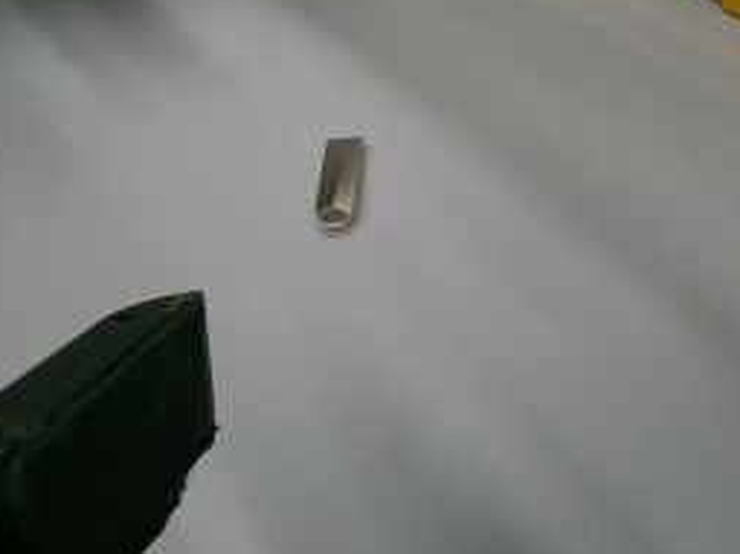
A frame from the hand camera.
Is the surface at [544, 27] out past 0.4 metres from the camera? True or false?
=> False
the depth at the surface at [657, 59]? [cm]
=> From where the picture was taken, the surface at [657, 59] is about 21.1 centimetres away.
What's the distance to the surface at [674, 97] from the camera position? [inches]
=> Relative to the camera, the surface at [674, 97] sits at a depth of 7.8 inches.
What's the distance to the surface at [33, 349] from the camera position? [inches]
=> Looking through the camera, the surface at [33, 349] is about 7.6 inches away.
